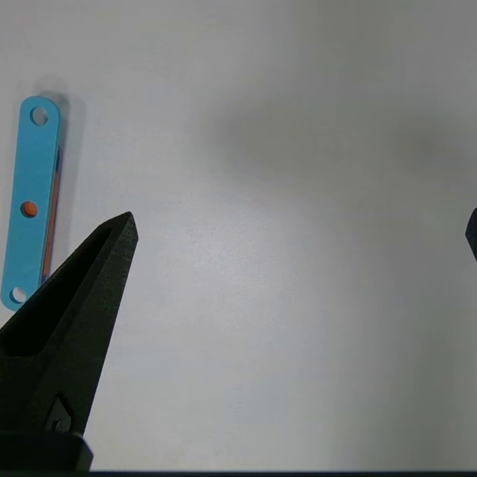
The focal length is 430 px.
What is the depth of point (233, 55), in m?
0.229
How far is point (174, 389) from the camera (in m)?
0.267
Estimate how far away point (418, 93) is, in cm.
23.5
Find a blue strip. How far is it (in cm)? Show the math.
Position in the image: (37, 146)
Endpoints: (11, 201), (50, 205)
Size in the image = √((50 − 11)² + (205 − 201)²) = 39 px
True size ≈ 2.1 cm
Depth = focal length × true size / size in the image = 430 × 2.1 / 39 = 23.2 cm
